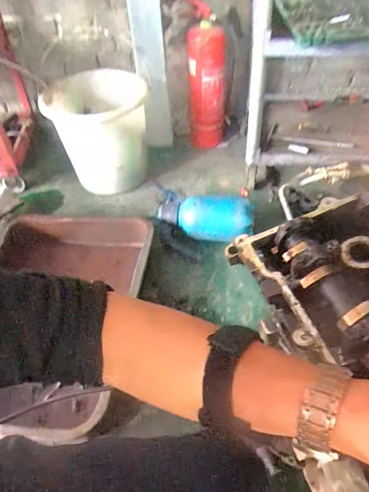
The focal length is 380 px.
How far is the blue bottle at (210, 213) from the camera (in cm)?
113.1
